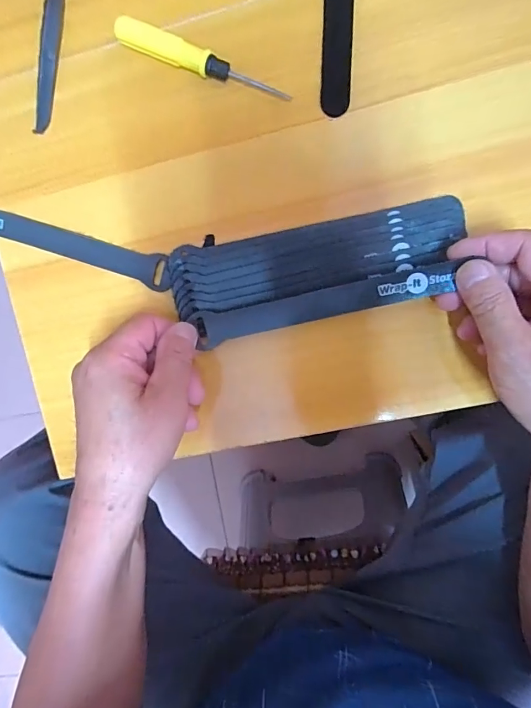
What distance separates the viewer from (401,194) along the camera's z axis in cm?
28.2

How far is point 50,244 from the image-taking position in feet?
1.038

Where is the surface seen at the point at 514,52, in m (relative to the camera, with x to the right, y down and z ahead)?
(0.158, -0.191, 0.266)

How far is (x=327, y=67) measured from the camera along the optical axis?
278 mm

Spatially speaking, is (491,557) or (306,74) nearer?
(306,74)

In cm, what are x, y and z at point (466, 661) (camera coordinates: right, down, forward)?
(17.2, 26.4, 36.1)

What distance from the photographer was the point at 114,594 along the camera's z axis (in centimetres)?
26.1

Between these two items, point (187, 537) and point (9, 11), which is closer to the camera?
point (9, 11)

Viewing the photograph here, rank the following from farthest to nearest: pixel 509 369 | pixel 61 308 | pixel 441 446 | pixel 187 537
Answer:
pixel 187 537, pixel 441 446, pixel 61 308, pixel 509 369

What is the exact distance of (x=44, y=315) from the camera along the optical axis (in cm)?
32.3

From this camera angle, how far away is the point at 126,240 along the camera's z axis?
0.308 meters

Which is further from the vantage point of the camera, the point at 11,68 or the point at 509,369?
the point at 11,68

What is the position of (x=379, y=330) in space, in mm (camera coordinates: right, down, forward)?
(81, -17, 298)

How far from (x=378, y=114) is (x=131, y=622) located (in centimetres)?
37.3

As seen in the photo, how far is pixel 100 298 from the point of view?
314mm

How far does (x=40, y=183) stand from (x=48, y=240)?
4.2cm

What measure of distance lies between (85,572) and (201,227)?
234 mm

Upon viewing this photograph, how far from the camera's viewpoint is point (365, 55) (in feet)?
0.898

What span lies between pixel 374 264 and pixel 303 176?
0.078 meters

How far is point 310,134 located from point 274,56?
0.176 feet

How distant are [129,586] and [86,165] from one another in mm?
296

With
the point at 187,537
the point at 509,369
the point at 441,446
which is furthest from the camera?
the point at 187,537

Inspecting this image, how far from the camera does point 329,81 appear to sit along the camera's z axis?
27.9 cm
